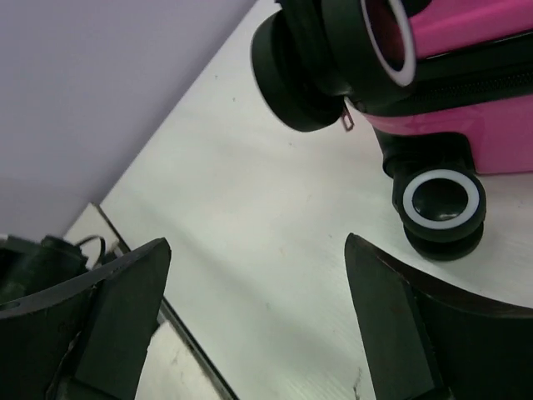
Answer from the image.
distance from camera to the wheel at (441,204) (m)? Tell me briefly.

Approximately 0.204 m.

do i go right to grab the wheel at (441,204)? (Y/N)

Y

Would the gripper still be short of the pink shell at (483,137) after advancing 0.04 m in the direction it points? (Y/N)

Y

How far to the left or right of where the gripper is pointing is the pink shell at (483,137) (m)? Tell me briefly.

Roughly 0.146 m right.

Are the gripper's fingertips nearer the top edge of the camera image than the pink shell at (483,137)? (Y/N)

N.

